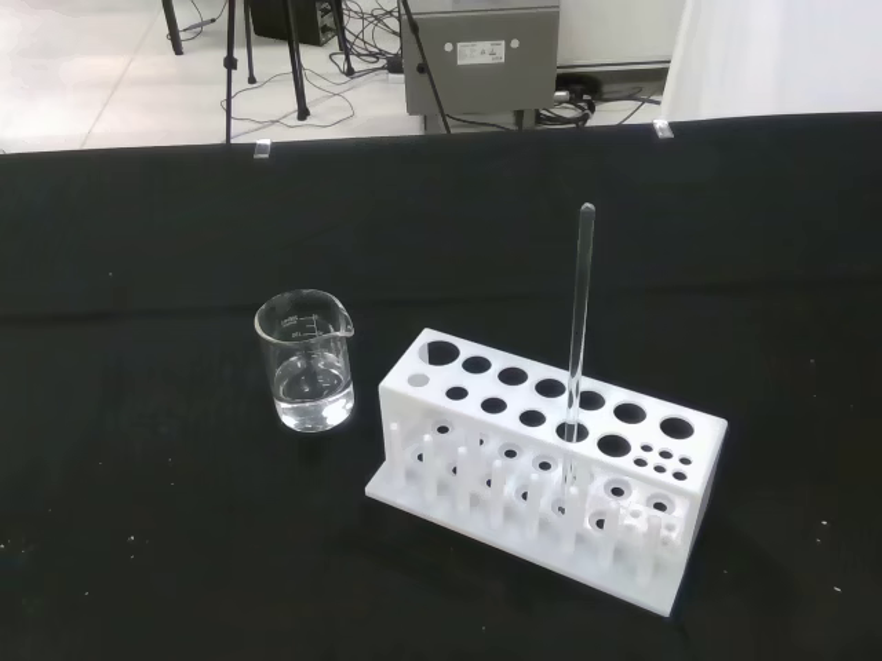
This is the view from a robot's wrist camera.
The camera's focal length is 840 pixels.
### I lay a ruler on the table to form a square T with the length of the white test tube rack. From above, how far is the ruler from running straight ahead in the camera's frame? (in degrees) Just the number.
29

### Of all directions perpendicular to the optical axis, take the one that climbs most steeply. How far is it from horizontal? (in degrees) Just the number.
50

